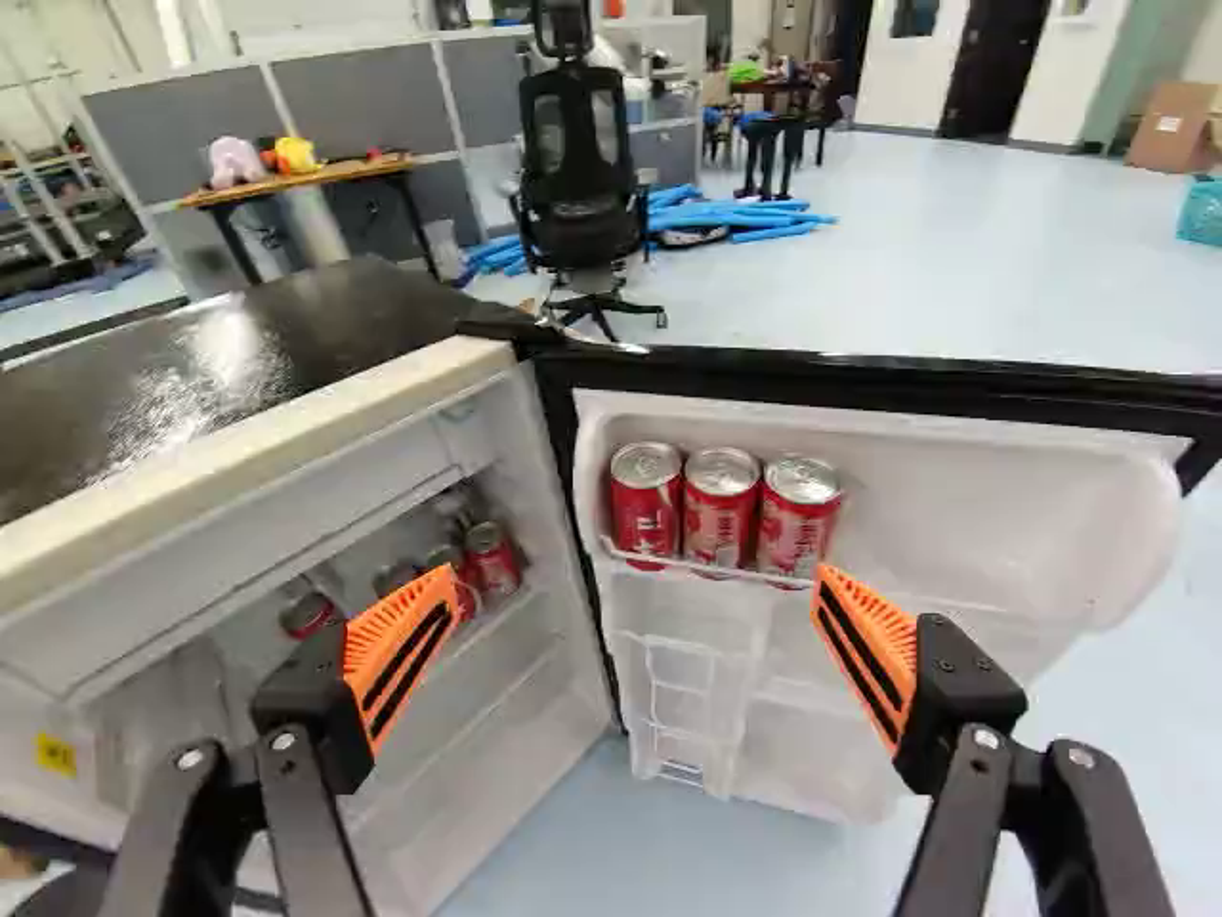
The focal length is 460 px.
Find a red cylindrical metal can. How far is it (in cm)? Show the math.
Location: (646, 469)
Endpoints: (645, 442), (645, 553)
Size in pixels = 553 - 442 = 111 px
Actual size ~ 8.9 cm
Distance = focal length * actual size / size in pixels = 460 * 8.9 / 111 = 36.9 cm
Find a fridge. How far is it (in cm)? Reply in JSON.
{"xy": [1016, 491], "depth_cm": 30.4}
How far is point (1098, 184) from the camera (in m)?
3.600
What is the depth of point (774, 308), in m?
2.261
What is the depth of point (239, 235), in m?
2.397
